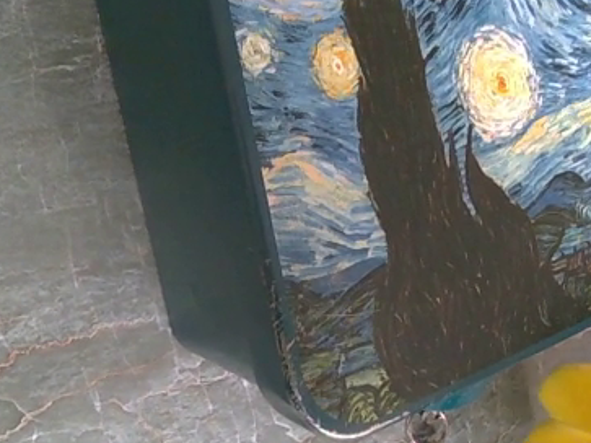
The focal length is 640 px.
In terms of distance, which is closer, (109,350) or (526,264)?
(526,264)

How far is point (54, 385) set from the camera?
16.2cm

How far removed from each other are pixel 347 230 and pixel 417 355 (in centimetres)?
3.0

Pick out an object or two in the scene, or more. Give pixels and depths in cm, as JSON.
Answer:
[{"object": "tin", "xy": [464, 113], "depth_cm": 12.9}]

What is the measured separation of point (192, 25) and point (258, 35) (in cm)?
1.3

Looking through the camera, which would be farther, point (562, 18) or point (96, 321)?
point (96, 321)

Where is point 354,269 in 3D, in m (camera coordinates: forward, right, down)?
(0.117, 0.011, 0.009)

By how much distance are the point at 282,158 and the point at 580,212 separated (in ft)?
0.261

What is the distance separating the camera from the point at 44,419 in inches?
6.35

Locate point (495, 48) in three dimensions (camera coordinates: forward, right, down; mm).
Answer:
(133, 42, -36)

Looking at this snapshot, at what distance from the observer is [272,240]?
109mm

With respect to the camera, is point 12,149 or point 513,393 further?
point 513,393

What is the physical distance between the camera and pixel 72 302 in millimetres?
165

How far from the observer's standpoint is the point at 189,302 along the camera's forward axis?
0.155 m

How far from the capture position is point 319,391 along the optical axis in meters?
0.113

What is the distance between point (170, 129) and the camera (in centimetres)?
13.6

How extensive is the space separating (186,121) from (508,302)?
0.078 m

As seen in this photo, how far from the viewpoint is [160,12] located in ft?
0.413
